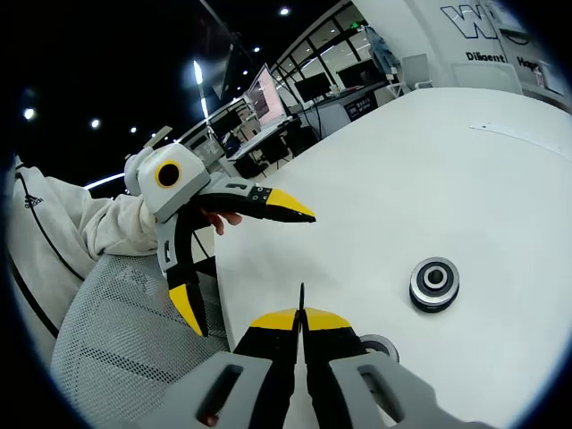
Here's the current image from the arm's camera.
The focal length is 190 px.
Need depth of the free wheel at (433,281) from the camera.
=> 110 millimetres
Camera-to-point at (388,158) range?
=> 308 millimetres
delta depth the point at (267,222) vs the point at (386,203)?
=> 127 millimetres
Give an estimate of the distance between the free wheel at (433,281) and the point at (386,203).
=> 138 millimetres
Tell me if the point at (257,328) is beyond 150 millimetres from the camera.
=> no
